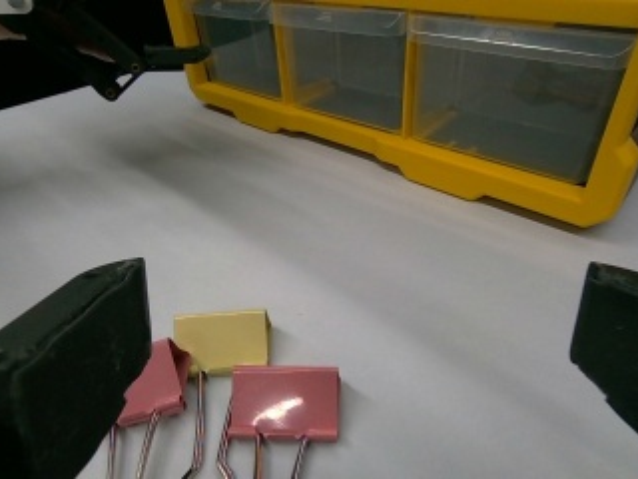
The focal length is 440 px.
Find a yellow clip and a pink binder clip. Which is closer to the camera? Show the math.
Yellow clip: at (224, 338), depth: about 19.0 cm
Pink binder clip: at (286, 396), depth: about 16.7 cm
Depths: 16.7 < 19.0
Closer to the camera: pink binder clip
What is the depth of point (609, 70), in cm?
20.2
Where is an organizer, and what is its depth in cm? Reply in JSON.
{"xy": [491, 92], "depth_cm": 25.1}
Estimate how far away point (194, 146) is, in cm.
38.2
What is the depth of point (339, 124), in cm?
33.6
